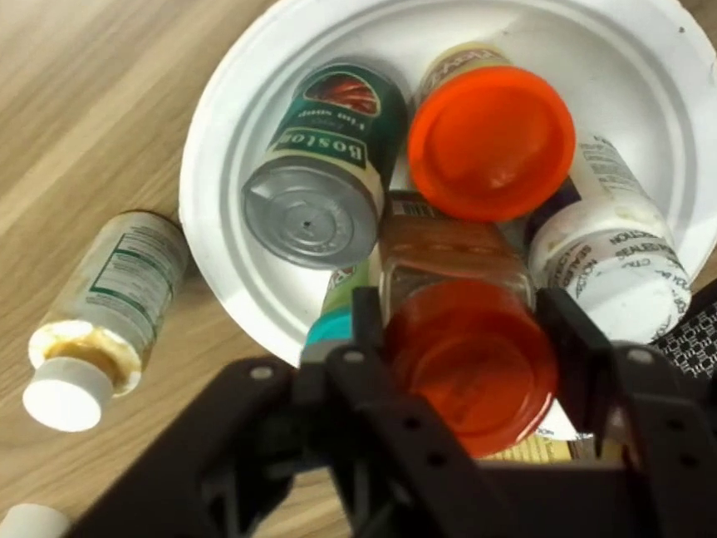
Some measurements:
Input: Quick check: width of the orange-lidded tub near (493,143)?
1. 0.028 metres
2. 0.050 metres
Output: 2.
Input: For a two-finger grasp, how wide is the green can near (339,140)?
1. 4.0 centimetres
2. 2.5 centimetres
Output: 1.
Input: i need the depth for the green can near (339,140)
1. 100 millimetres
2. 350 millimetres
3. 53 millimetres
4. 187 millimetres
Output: 4.
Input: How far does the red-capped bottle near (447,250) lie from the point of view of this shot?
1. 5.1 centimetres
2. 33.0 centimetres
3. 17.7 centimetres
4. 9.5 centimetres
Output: 3.
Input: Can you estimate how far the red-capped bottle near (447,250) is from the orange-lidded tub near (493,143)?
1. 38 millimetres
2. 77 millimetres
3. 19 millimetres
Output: 1.
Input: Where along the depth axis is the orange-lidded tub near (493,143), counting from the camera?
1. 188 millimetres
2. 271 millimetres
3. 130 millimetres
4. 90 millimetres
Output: 1.
